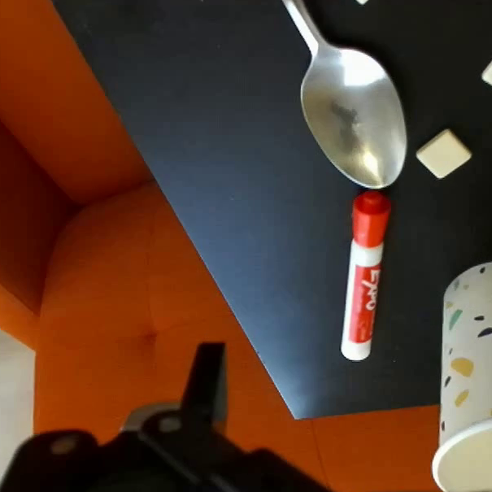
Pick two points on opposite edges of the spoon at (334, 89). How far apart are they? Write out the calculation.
Real span ≈ 4.0 cm
Edges: (300, 96), (390, 78)
Apparent span = √((390 - 300)² + (96 - 78)²) = 92 px
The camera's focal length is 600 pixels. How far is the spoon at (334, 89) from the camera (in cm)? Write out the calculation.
Distance = focal length · real span / apparent span = 600 · 4.0 / 92 = 26.1 cm
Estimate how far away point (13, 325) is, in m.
0.85
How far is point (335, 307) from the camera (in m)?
0.37
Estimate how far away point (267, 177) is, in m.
0.31
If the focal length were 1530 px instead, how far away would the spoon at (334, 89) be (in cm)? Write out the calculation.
Distance = focal length · real span / apparent span = 1530 · 4.0 / 92 = 66.5 cm
